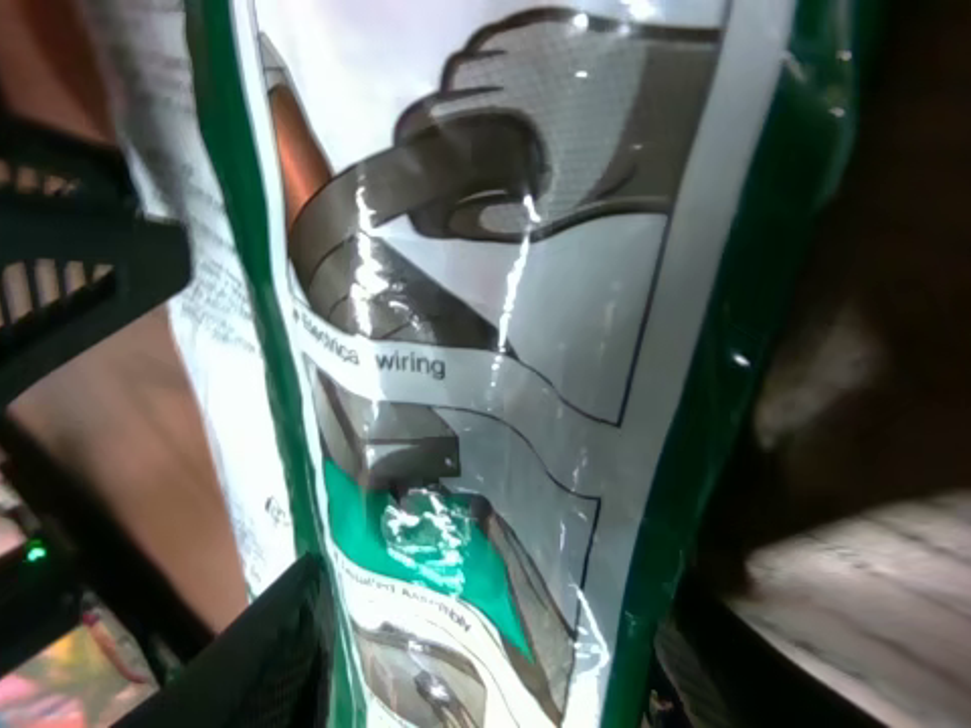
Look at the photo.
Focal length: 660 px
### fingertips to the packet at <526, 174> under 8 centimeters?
Yes

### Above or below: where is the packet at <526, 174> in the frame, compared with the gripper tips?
Above

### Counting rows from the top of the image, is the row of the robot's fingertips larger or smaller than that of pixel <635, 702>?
Smaller

